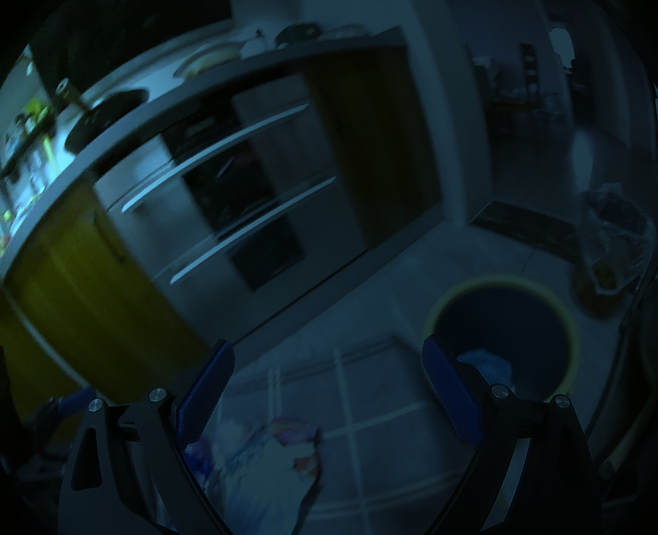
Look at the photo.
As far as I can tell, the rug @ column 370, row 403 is 13.1 inches from the camera.
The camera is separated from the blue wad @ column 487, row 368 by 14.7 inches.
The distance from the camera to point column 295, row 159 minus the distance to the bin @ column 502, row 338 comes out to 7.8 inches.
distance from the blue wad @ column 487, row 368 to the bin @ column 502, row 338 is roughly 3.3 inches
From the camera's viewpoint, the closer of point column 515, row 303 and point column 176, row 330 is point column 515, row 303.
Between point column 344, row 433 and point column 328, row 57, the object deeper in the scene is point column 328, row 57.
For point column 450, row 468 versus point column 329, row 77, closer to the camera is point column 450, row 468.
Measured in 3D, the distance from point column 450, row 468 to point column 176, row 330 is 27.6 inches.
